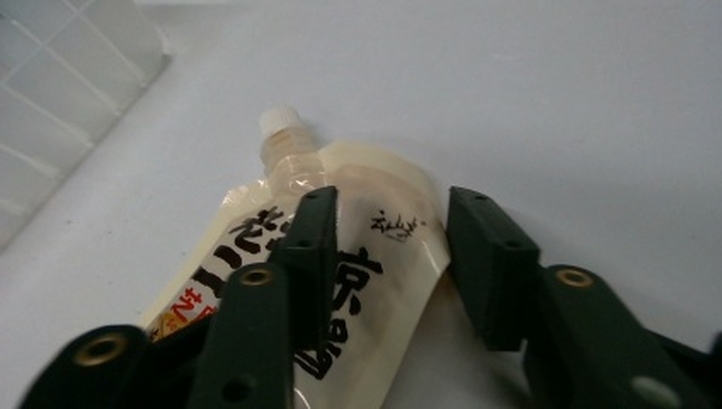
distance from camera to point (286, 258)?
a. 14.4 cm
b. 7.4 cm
b
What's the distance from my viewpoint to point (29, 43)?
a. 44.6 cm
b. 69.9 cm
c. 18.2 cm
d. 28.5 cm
c
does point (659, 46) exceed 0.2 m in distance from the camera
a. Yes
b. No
b
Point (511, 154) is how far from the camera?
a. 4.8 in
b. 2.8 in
a
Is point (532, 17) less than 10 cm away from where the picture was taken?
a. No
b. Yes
a
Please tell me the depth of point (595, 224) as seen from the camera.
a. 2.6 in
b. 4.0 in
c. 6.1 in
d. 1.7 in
b
